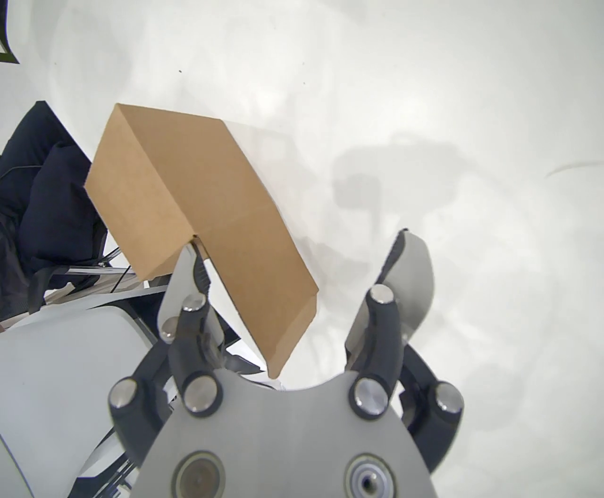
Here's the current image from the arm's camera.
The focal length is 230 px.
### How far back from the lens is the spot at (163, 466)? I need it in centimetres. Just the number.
4.4

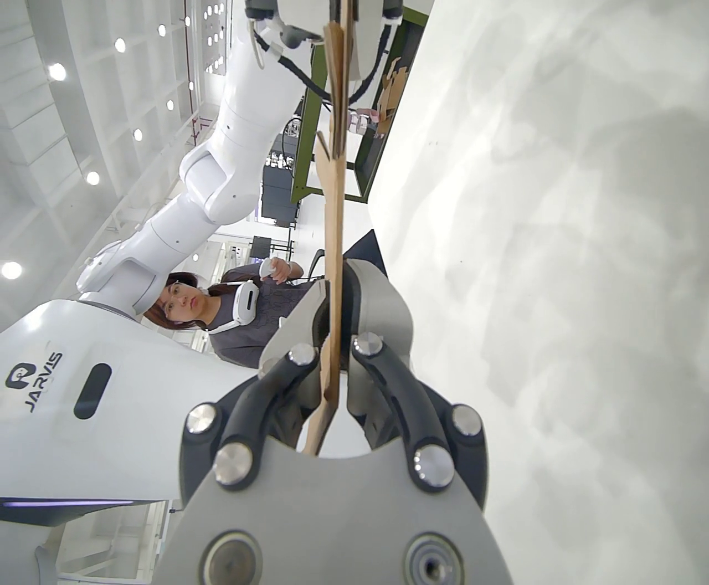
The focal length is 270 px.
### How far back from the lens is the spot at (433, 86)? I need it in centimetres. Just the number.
42.0

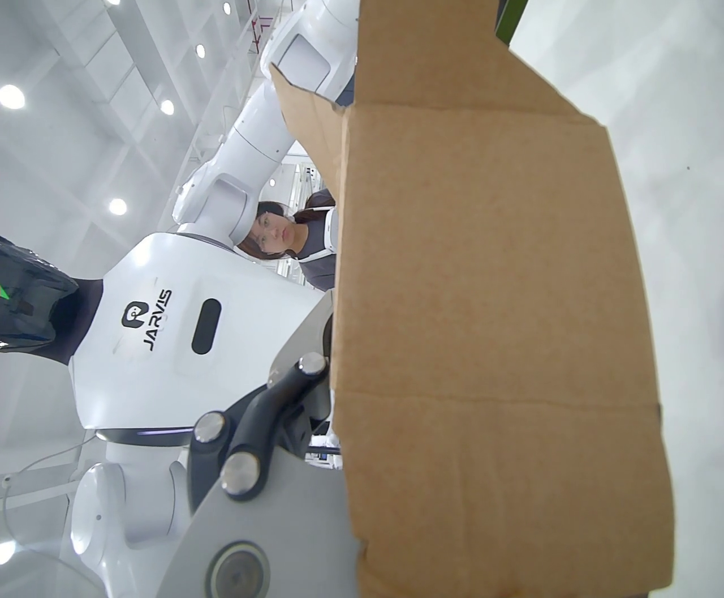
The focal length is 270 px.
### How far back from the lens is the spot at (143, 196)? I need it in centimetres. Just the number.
422.6

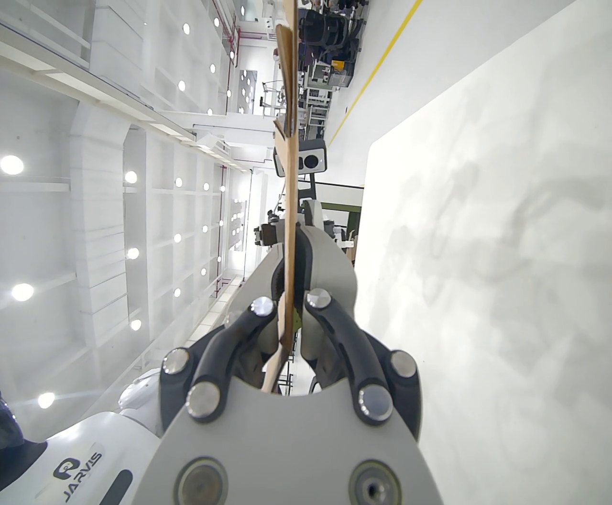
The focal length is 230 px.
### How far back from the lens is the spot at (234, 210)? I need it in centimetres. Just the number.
764.5

